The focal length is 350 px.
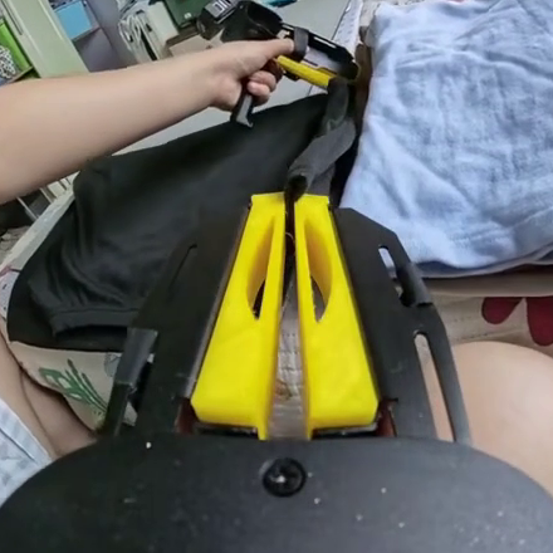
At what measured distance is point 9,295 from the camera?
1.793ft

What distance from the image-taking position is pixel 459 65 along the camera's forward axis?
30.5cm

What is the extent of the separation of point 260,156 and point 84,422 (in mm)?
690

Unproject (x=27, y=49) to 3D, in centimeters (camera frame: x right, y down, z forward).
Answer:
(-208.6, -172.4, 205.4)

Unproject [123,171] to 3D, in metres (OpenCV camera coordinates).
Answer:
(-0.261, -0.169, 0.549)

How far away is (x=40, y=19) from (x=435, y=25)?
3353 mm

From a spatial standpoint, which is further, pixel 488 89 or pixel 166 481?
pixel 488 89

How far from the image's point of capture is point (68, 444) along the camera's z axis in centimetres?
68.2

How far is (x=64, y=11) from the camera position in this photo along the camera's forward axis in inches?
90.67

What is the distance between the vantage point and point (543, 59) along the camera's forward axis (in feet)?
0.790

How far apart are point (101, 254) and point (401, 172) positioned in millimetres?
399

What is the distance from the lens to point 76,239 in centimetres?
50.8

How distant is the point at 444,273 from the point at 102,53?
4.015 m

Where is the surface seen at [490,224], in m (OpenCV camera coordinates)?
(0.165, -0.034, 0.241)

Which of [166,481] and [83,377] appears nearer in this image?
[166,481]

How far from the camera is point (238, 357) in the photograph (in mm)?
74

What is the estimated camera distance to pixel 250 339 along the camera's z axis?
3.02 inches

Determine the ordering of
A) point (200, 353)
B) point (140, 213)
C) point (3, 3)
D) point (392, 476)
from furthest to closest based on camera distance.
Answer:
point (3, 3) > point (140, 213) > point (200, 353) > point (392, 476)

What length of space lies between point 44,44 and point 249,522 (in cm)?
348.4

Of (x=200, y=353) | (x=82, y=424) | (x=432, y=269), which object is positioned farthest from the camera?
(x=82, y=424)

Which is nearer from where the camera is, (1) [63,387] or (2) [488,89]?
(2) [488,89]

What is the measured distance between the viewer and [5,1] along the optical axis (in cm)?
175.1

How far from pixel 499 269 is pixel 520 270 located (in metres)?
0.035
